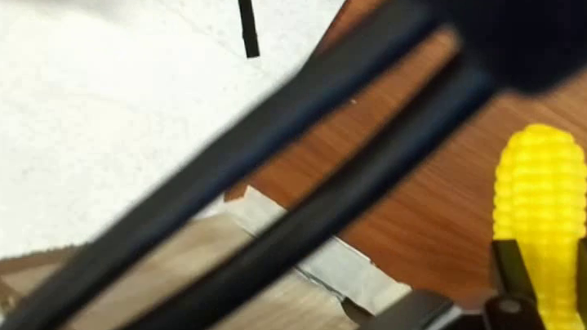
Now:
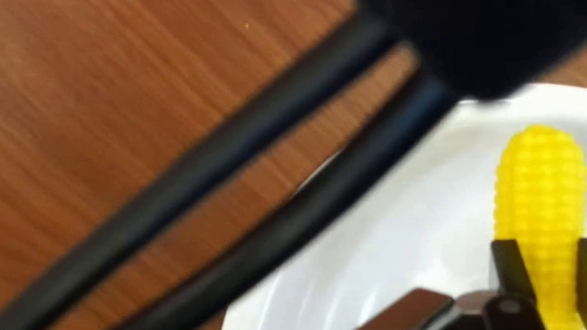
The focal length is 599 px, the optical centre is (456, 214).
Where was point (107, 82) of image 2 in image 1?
[489, 132]
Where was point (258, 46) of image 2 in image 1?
out of view
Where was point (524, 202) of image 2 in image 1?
moved
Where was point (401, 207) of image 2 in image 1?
out of view
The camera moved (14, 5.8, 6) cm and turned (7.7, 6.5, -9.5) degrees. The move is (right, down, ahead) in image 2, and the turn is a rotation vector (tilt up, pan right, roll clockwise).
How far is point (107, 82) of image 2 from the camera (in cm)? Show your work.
Match in image 1: (489, 132)
Lens distortion: small
Corrected for the turn = (489, 132) rotated by (-7.7, -6.5, 9.5) degrees = (428, 214)
Shift in x = 428 - 107 = 321 px
Pixels from centre = 428 - 456 = -28 px
Depth = (focal length * move right - pixels from centre * move ahead) / shift = (599 * 14 - (-28) * 6) / 321 = (8386 - (-168)) / 321 = 8554 / 321 = 26.6 cm
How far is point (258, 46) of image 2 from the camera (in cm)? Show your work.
Match in image 1: out of view, so can't triangulate
Depth by eye ≈ 27.2 cm
